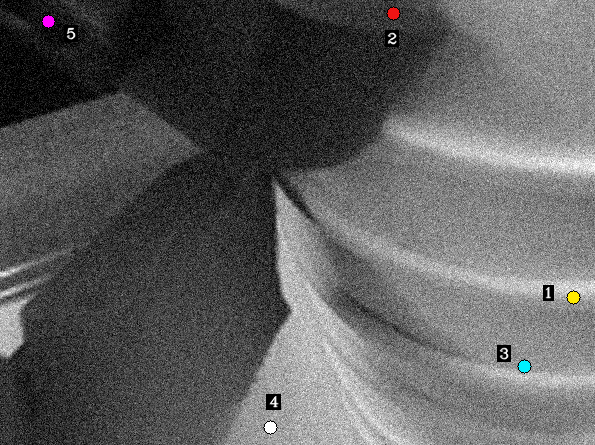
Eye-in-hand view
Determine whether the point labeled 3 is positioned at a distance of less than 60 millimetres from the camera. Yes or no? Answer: no
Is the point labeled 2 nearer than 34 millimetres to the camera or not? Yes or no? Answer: no
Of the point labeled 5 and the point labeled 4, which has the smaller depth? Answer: the point labeled 5
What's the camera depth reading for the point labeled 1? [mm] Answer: 76 millimetres
